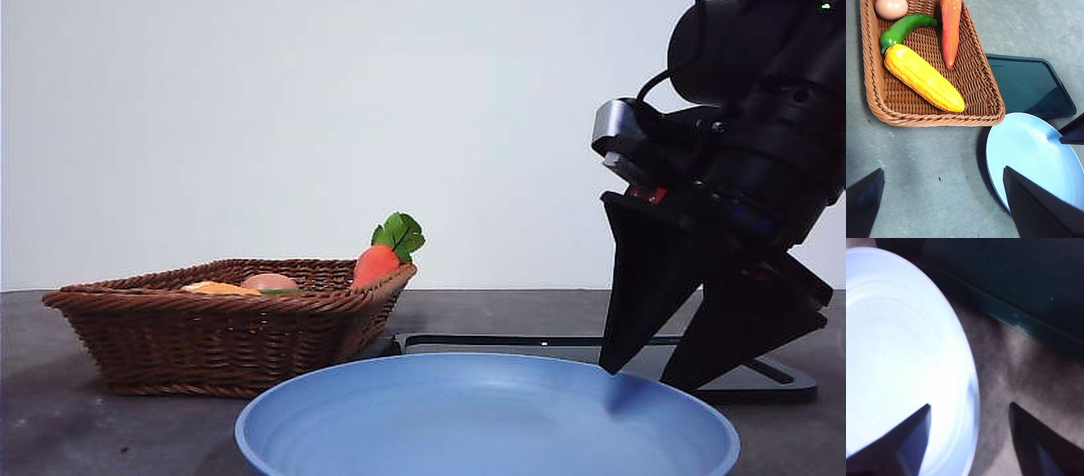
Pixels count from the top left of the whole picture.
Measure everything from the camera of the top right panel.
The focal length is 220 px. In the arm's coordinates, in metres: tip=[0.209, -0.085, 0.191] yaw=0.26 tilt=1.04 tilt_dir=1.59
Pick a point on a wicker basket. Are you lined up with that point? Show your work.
Wicker basket: at (876, 95)
Spot straight below the gripper: (889, 232)
Gap right in the image ≈ -0.046 m
Gap up in the image ≈ 0.127 m
Image right, in the arm's axes = (cos(yaw), sin(yaw)) = (cos(0.26), sin(0.26)) = (0.966, 0.257)
Image up, in the arm's axes = (-sin(yaw), cos(yaw)) = (-0.257, 0.966)
Move = gap right * image right + gap up * image up = -0.046 * (0.966, 0.257) + 0.127 * (-0.257, 0.966) = (-0.077, 0.111) m
New position = tip + move = (0.209, -0.085) + (-0.077, 0.111) = (0.132, 0.026) m
Distance to move = sqrt((-0.077)^2 + 0.111^2) = 0.135 m
Lined up (within 0.02 m)? 0.135 >= 0.02, so no
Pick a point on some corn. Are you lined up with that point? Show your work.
Corn: at (924, 77)
Spot straight below the gripper: (889, 232)
Gap right in the image ≈ 0.011 m
Gap up in the image ≈ 0.186 m
Image right, in the arm's axes = (cos(yaw), sin(yaw)) = (cos(0.26), sin(0.26)) = (0.966, 0.257)
Image up, in the arm's axes = (-sin(yaw), cos(yaw)) = (-0.257, 0.966)
Move = gap right * image right + gap up * image up = 0.011 * (0.966, 0.257) + 0.186 * (-0.257, 0.966) = (-0.037, 0.183) m
New position = tip + move = (0.209, -0.085) + (-0.037, 0.183) = (0.172, 0.098) m
Distance to move = sqrt((-0.037)^2 + 0.183^2) = 0.187 m
Lined up (within 0.02 m)? 0.187 >= 0.02, so no
